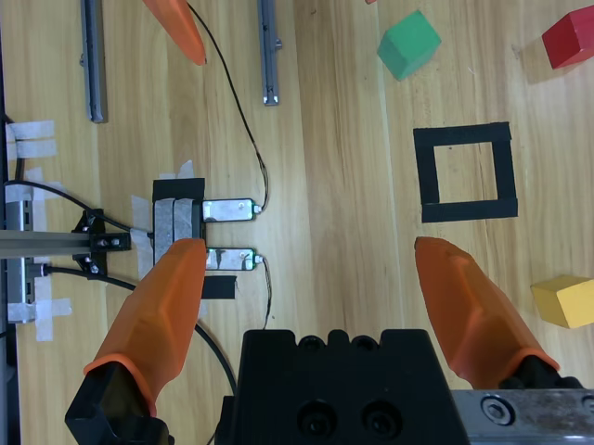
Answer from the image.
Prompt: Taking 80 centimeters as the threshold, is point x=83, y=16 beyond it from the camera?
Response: No

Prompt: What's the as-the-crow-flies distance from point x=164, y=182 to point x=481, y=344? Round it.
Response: Roughly 36 centimeters.

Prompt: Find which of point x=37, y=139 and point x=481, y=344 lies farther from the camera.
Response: Point x=37, y=139 is the farther one.

